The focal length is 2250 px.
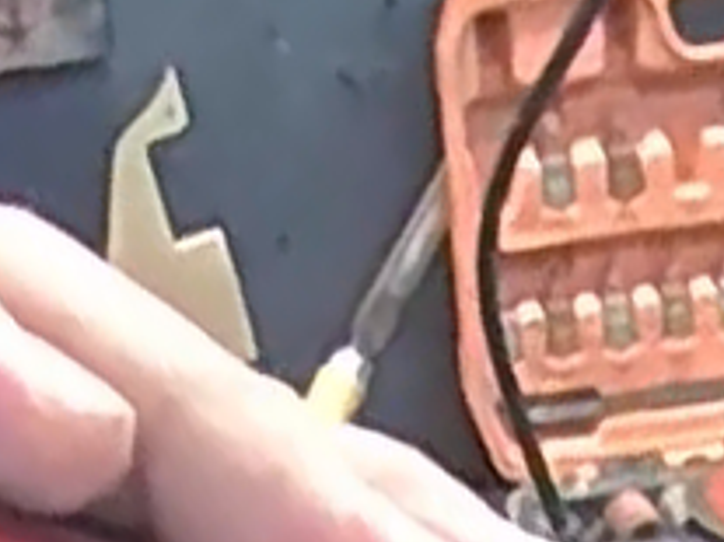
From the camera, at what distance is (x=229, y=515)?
172 mm

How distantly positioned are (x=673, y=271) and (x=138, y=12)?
220 mm

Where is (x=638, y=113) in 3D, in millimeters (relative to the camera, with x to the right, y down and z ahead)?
(100, -57, 826)

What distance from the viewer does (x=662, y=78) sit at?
82.3 centimetres

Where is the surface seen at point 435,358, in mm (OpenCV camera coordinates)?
(27, 33, 846)

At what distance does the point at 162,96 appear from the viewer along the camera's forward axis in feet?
2.525

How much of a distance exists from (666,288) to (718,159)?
5.2cm

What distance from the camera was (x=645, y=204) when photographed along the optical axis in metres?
0.832

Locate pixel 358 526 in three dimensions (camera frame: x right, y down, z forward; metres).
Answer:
(0.000, 0.019, 0.170)

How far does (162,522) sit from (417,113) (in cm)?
64.7

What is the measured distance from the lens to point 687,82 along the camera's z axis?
0.826m

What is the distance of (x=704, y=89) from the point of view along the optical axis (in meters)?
0.831

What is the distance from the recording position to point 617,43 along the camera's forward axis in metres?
0.815

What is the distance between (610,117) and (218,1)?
14.8 cm

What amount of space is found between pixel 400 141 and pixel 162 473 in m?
0.651

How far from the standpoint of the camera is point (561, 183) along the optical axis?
2.681 ft

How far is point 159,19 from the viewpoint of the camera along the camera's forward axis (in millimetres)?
800

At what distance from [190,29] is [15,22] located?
0.225 ft
